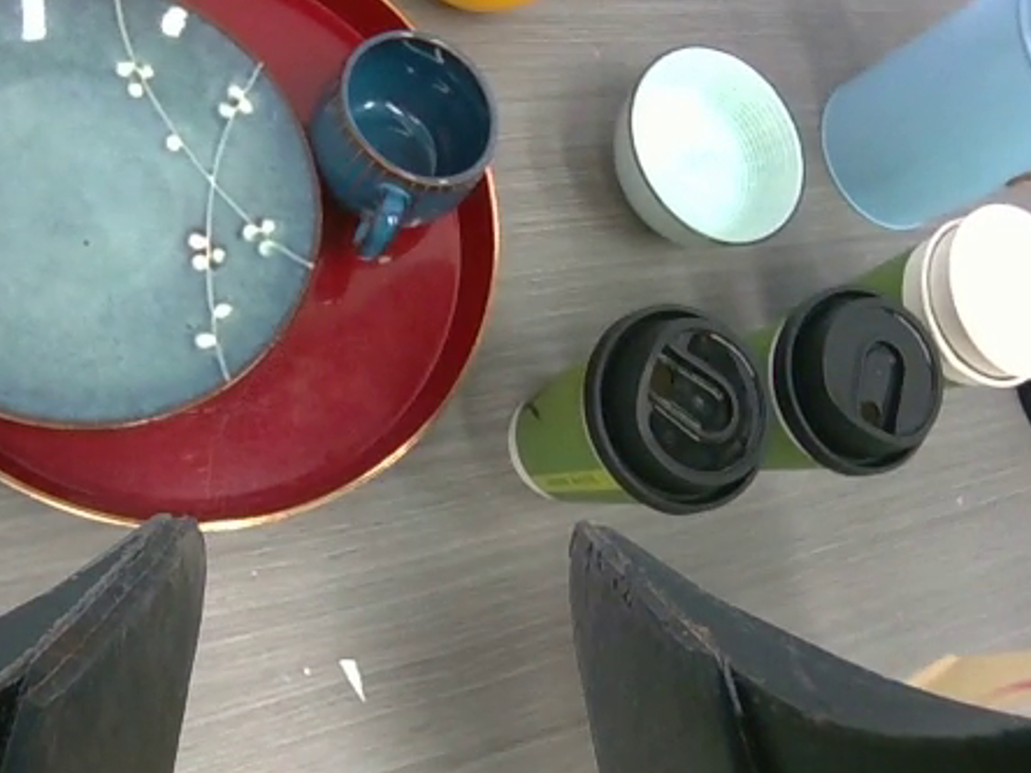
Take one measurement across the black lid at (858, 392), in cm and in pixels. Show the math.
Real size ≈ 8.3 cm
Edge pixels: (858, 291), (858, 474)
Size in the image = 474 − 291 = 183 px
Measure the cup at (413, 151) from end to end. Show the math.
Real size ≈ 8.5 cm
Edge pixels: (360, 44), (445, 214)
Size in the image = √((445 − 360)² + (214 − 44)²) = 190 px
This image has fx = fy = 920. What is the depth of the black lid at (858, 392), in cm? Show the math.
Depth = focal length × real size ÷ size in the image = 920 × 8.3 ÷ 183 = 41.7 cm
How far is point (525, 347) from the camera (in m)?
0.49
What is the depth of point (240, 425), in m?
0.42
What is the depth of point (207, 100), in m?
0.43
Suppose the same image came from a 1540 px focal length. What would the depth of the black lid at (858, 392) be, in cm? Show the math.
Depth = focal length × real size ÷ size in the image = 1540 × 8.3 ÷ 183 = 69.8 cm
